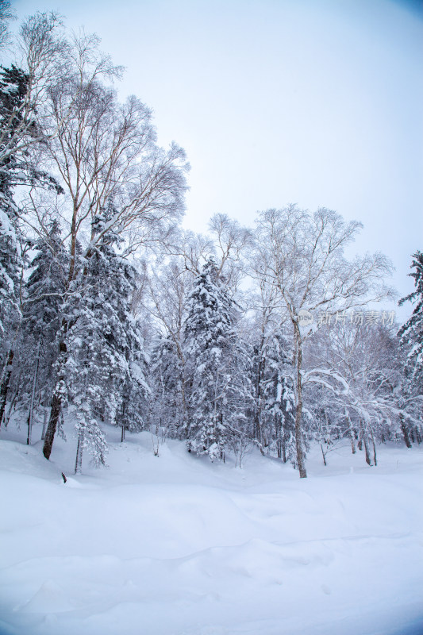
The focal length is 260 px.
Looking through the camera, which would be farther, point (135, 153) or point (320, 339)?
point (320, 339)

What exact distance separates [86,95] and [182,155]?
3390 millimetres

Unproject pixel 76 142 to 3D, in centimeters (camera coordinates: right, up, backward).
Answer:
(-464, 601, -896)

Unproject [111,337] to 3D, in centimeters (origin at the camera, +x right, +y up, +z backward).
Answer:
(-435, -88, -1134)

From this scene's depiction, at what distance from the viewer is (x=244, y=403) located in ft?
50.9

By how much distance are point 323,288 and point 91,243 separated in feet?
29.9

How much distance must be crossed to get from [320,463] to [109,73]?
83.5ft

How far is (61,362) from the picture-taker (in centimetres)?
929

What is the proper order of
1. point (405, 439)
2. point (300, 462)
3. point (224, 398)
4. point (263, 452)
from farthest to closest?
point (405, 439) → point (263, 452) → point (224, 398) → point (300, 462)

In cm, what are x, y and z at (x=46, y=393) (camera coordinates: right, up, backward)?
(-869, -399, -1372)

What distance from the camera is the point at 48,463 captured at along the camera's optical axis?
923 cm

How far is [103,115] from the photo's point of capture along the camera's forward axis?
9055mm

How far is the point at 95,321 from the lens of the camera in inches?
385

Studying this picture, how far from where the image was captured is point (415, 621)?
8.79ft

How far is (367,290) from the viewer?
400 inches

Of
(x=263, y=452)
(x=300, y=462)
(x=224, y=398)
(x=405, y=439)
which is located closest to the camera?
(x=300, y=462)

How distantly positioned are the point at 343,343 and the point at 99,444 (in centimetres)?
1506

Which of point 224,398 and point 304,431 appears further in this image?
point 304,431

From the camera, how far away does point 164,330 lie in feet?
57.2

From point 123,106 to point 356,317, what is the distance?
1584 cm

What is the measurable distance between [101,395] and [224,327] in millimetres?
6966

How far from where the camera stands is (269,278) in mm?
12508

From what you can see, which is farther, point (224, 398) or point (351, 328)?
point (351, 328)
